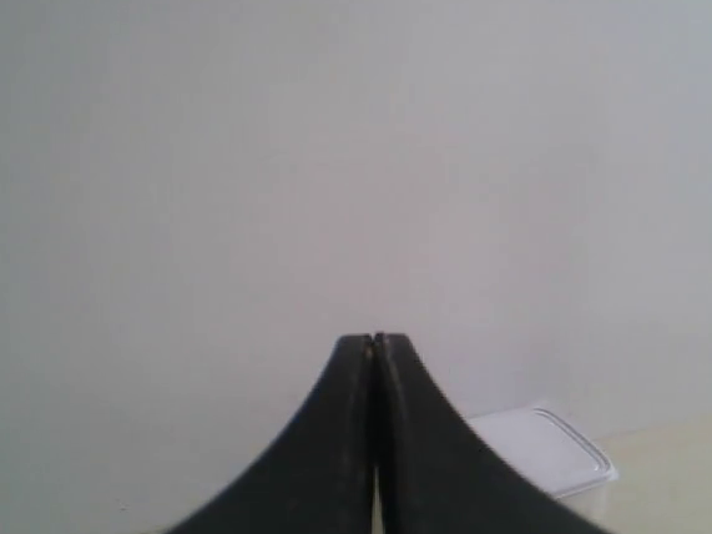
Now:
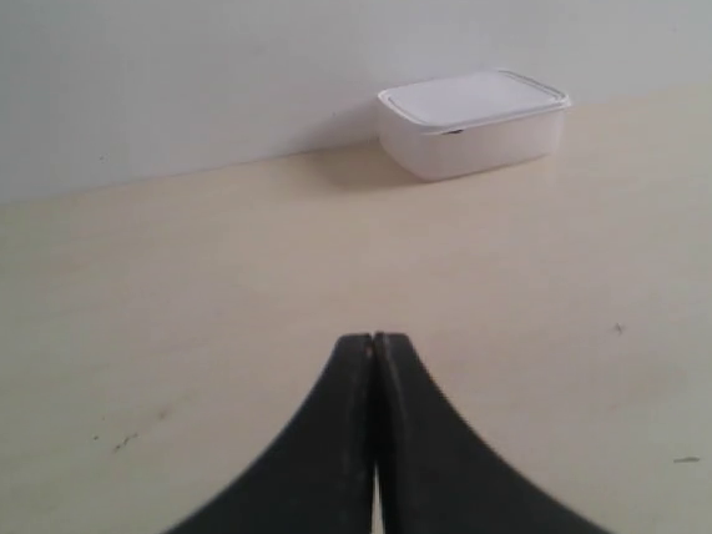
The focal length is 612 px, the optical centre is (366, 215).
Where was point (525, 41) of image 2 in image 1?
[565, 383]
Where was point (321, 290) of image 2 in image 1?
out of view
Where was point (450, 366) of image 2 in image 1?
out of view
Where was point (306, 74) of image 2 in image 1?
hidden
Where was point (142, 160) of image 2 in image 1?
[166, 512]
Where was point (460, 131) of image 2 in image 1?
hidden
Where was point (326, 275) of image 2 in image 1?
out of view
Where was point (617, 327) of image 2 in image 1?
out of view
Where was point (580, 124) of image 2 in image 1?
[627, 474]
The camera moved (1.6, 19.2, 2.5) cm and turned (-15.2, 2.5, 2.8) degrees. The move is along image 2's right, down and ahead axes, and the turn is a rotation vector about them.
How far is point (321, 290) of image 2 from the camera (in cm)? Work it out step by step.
In image 1: out of view, so can't triangulate
Depth by eye ≈ 47.1 cm
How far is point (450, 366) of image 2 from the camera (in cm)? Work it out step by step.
In image 1: out of view, so can't triangulate
Depth by eye ≈ 39.3 cm
